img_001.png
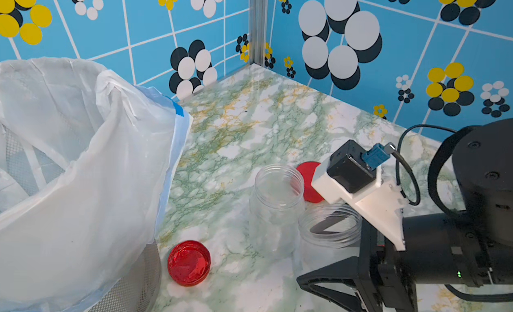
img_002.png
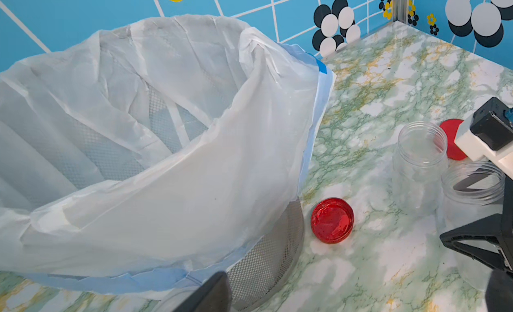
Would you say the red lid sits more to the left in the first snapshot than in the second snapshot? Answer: Yes
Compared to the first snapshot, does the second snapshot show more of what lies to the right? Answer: No
